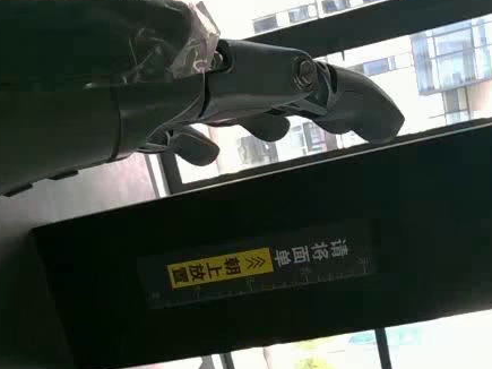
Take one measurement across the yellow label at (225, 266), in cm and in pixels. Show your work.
Physical size ≈ 8.3 cm
Edge pixels: (168, 277), (271, 259)
Apparent size = sqrt((271 - 168)^2 + (277 - 259)^2) = 105 px
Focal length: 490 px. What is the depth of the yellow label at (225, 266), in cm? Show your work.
Depth = focal length * physical size / apparent size = 490 * 8.3 / 105 = 38.7 cm
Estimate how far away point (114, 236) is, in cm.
38.7
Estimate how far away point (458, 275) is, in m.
0.353
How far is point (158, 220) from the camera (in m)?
0.380
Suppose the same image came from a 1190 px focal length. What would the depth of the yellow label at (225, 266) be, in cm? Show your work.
Depth = focal length * physical size / apparent size = 1190 * 8.3 / 105 = 94.1 cm
